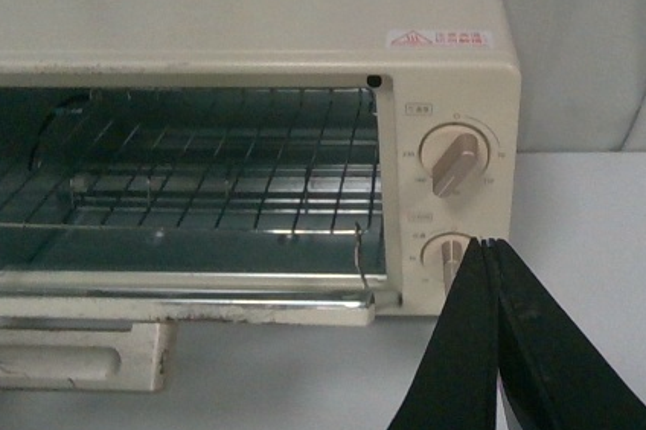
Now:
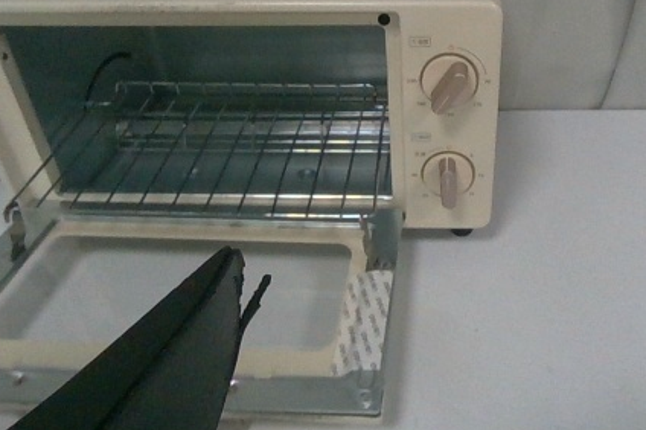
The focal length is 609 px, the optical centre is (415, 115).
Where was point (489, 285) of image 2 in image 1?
hidden
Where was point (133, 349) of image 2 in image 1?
on the gripper
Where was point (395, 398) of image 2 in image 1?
out of view
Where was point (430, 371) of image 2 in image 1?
out of view
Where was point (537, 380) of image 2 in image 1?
out of view
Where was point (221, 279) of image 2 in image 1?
on the gripper
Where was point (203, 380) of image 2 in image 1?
on the gripper
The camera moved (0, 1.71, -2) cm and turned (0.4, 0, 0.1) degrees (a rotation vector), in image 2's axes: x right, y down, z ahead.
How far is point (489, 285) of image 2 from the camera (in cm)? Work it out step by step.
Same point in image 1: hidden, so can't triangulate
Estimated depth ≈ 44.0 cm
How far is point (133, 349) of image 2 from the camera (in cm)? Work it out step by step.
Same point in image 1: it moves with the camera, so can't triangulate
Estimated depth ≈ 7.5 cm
